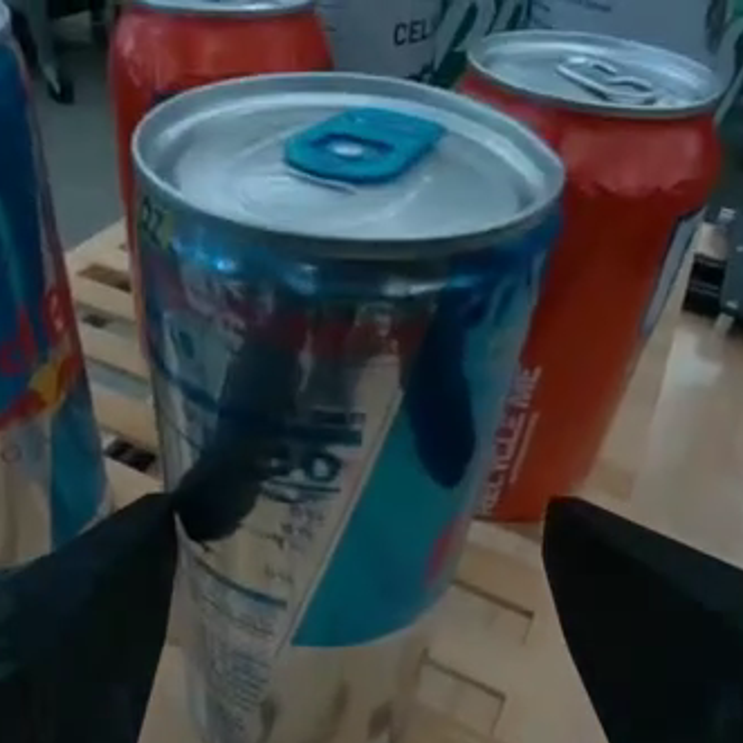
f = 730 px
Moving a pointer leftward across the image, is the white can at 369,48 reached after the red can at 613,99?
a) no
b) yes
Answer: b
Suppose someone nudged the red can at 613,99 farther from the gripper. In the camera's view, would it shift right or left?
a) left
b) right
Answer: b
